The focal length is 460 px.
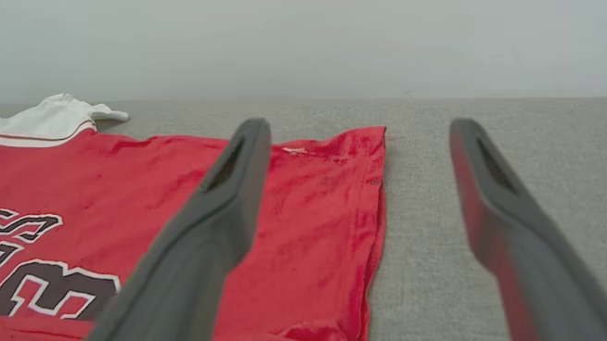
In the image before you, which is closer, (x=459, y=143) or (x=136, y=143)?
(x=459, y=143)

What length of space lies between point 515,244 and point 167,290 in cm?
5.5

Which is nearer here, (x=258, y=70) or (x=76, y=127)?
(x=76, y=127)

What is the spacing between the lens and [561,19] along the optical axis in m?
0.522

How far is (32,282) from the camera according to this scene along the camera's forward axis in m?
0.300

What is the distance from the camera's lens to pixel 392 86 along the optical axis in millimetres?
634

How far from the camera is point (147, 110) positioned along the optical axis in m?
0.505

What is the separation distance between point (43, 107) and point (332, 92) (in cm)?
36.2

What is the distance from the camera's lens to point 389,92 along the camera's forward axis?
641 mm

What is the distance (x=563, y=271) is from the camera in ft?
0.221

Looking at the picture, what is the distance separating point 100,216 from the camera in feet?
1.126

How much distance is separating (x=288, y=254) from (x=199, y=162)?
12.5 centimetres

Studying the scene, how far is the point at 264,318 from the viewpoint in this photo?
0.261 meters

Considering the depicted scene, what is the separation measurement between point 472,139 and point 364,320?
17.3cm

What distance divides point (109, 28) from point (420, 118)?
502 mm

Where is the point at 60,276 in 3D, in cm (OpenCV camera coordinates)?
(-14.6, 6.3, 30.0)

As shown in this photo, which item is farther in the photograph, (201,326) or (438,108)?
(438,108)

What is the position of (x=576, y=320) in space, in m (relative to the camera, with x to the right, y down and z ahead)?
(0.038, 0.021, 0.062)

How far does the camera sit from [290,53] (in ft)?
2.084

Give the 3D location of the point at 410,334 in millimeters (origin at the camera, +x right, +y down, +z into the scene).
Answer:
(55, 83, 239)

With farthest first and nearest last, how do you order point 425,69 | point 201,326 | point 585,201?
point 425,69 > point 585,201 > point 201,326

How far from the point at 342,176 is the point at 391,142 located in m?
0.070

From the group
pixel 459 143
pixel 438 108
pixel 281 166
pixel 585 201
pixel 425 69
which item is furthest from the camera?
pixel 425 69
